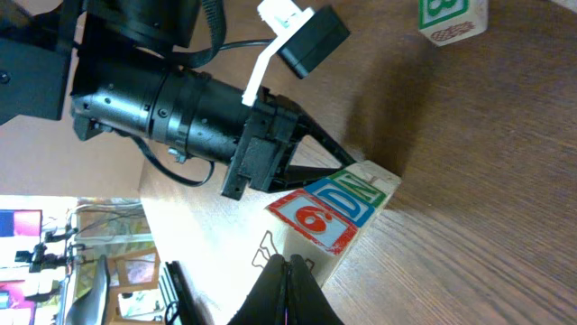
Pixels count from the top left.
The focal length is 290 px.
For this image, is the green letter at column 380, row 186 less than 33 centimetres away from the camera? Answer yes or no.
yes

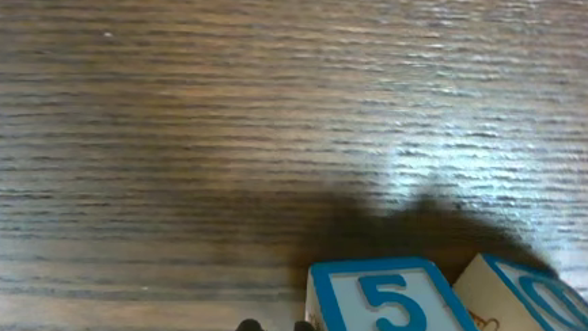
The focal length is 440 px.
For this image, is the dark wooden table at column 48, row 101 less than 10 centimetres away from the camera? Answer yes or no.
yes

